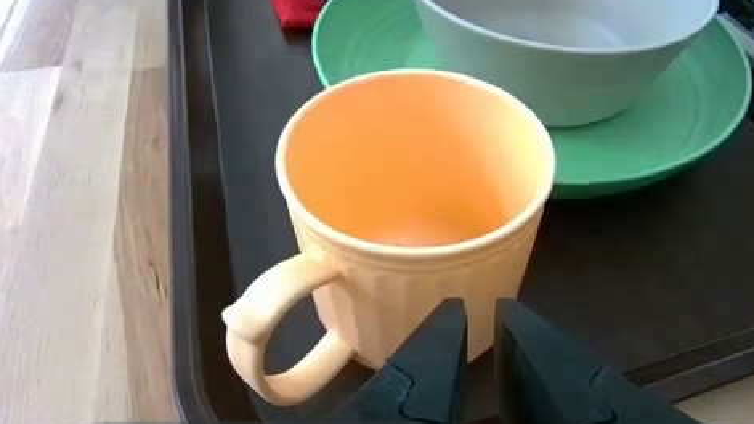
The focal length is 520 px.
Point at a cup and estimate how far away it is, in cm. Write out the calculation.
Position in the image: (414, 161)
Opposite edges: (352, 358), (444, 72)
Size in pixels = √((444 − 352)² + (358 − 72)²) = 300 px
True size ≈ 11.0 cm
Depth = focal length × true size ÷ size in pixels = 520 × 11.0 ÷ 300 = 19.1 cm
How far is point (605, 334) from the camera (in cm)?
22.7
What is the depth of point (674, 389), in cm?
19.2
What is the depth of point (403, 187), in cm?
21.9
